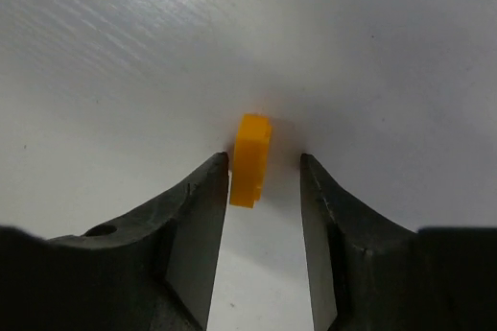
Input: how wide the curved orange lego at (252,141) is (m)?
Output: 0.012 m
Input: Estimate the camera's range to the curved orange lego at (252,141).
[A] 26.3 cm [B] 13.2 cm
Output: B
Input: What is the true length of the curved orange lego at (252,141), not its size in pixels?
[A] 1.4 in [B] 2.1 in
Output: A
